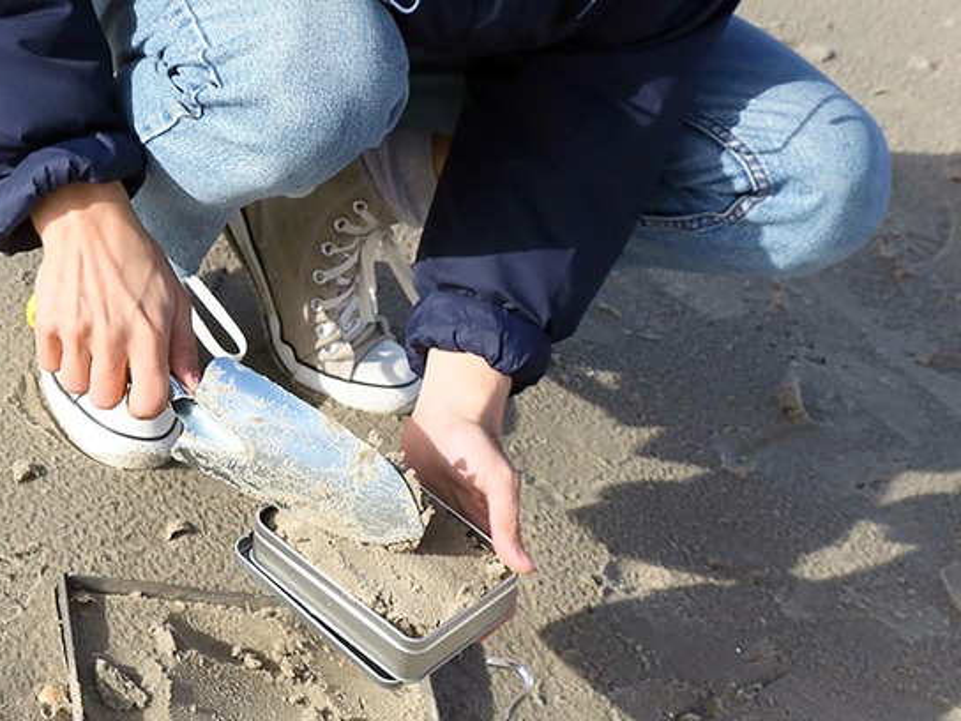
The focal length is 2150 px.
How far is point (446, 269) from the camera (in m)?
1.262
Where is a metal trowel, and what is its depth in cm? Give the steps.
Location: (292, 456)
Endpoints: (172, 384), (423, 531)
Span in pixels = sqrt((423 - 172)**2 + (531 - 384)**2) = 291 px
Actual span ~ 15.5 cm
Distance = focal length * actual span / span in pixels = 2150 * 15.5 / 291 = 114.5 cm
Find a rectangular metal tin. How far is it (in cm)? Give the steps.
Location: (368, 621)
Endpoints: (248, 564), (481, 638)
Span in pixels = sqrt((481 - 248)**2 + (638 - 564)**2) = 244 px
Actual span ~ 12.9 cm
Distance = focal length * actual span / span in pixels = 2150 * 12.9 / 244 = 113.7 cm
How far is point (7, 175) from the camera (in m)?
1.111
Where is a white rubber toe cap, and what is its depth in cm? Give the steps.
Location: (112, 428)
Endpoints: (43, 398), (170, 453)
Span in pixels = sqrt((170 - 43)**2 + (453 - 398)**2) = 138 px
Actual span ~ 8.5 cm
Distance = focal length * actual span / span in pixels = 2150 * 8.5 / 138 = 132.4 cm
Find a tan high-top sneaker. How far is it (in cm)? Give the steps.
Location: (329, 290)
Endpoints: (299, 198), (370, 410)
Span in pixels = sqrt((370 - 299)**2 + (410 - 198)**2) = 224 px
Actual span ~ 14.8 cm
Distance = focal length * actual span / span in pixels = 2150 * 14.8 / 224 = 142.1 cm
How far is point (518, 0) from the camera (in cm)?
119.1
